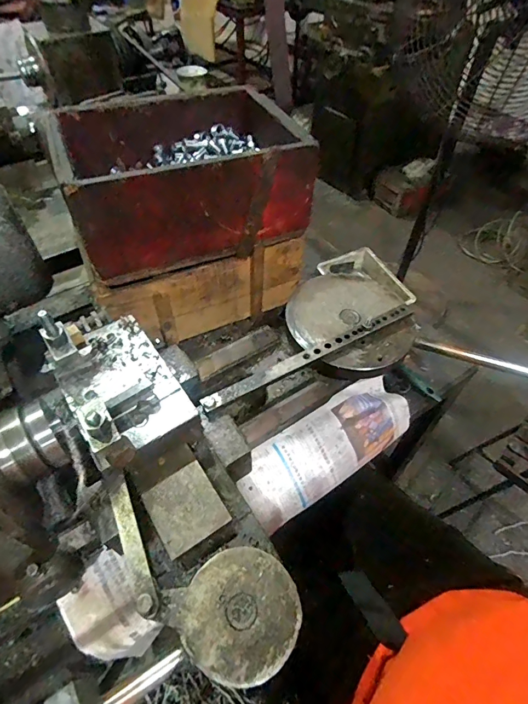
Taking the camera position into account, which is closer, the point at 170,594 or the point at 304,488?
the point at 170,594

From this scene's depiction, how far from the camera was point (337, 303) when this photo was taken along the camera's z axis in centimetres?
61.7

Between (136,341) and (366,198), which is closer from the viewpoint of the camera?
(136,341)

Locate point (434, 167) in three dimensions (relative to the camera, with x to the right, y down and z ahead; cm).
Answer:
(101.3, -110.1, 239.1)

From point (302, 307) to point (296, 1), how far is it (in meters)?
2.467

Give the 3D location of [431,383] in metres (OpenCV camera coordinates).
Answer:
(0.300, 0.056, 0.716)

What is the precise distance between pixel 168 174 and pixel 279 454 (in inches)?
15.95

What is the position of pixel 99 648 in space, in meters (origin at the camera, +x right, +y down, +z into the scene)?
(-0.201, 0.362, 0.490)

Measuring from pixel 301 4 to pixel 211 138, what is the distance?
2124mm

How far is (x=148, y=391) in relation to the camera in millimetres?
436

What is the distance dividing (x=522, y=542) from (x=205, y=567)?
1.272m

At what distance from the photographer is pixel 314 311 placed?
0.602 m

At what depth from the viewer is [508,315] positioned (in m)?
1.858

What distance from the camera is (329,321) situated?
0.595 m

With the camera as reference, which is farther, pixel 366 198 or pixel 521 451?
pixel 366 198

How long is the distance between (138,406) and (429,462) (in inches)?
48.24

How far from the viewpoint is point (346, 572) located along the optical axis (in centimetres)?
54.7

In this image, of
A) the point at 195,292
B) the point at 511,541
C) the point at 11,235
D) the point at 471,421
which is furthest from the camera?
the point at 471,421

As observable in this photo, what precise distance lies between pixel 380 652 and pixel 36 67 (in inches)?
54.32

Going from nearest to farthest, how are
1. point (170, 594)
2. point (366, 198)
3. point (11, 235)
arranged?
point (170, 594) < point (11, 235) < point (366, 198)

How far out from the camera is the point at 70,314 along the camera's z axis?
796 millimetres

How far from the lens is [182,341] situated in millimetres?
750

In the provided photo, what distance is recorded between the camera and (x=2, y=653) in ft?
1.561
